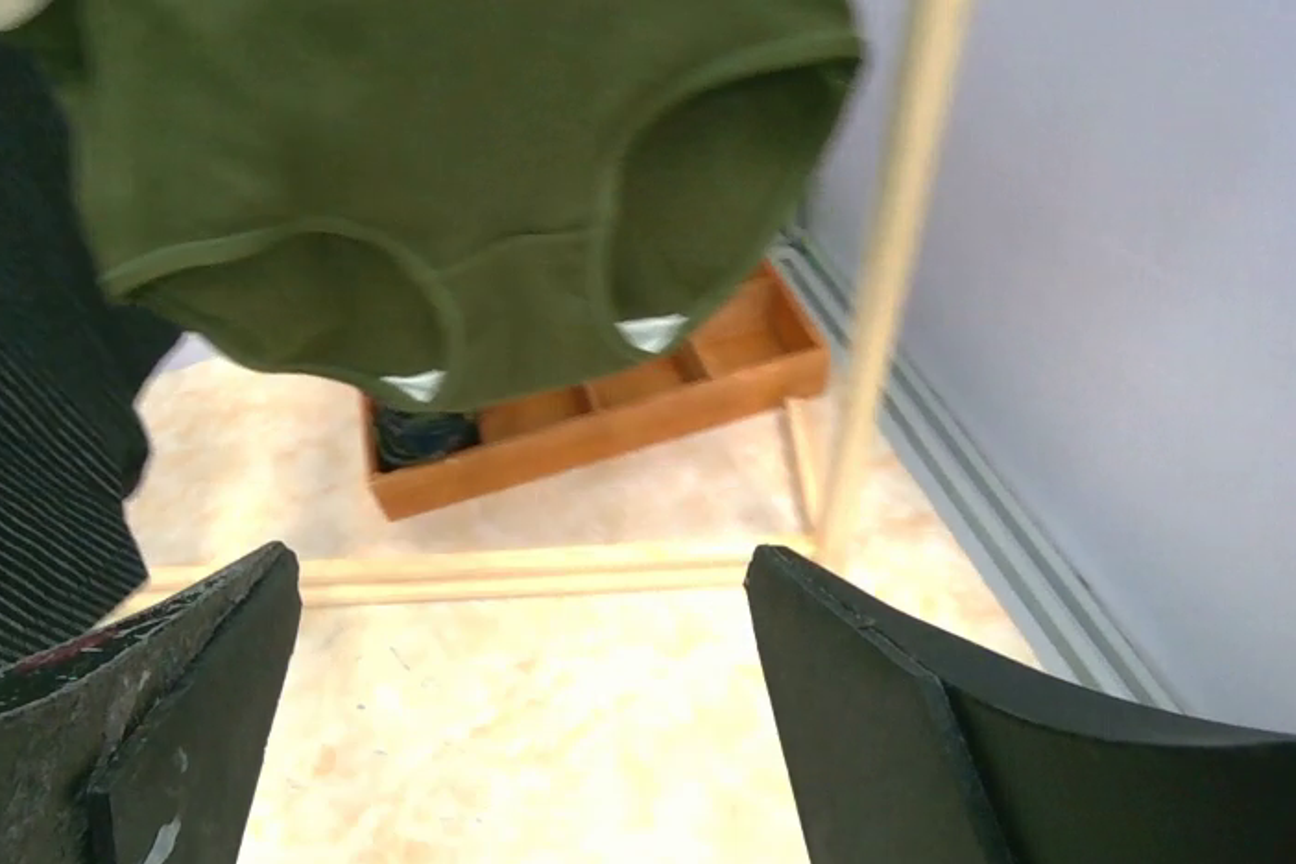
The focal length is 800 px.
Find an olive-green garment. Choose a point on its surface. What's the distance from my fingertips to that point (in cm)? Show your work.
Where the fingertips would meet: at (529, 559), depth ≈ 14.9 cm
Olive-green garment: at (405, 185), depth ≈ 26.9 cm
Forward = object depth − fingertip depth = 26.9 − 14.9 = 12.0 cm
Right of the fingertips ≈ -4.5 cm
Down from the fingertips ≈ -10.9 cm
Distance = √(forward² + right² + down²) = √(12.0² + (-4.5)² + (-10.9)²) = 16.8 cm
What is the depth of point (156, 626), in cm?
9.8
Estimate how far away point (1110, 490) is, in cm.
46.8
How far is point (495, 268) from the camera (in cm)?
30.5
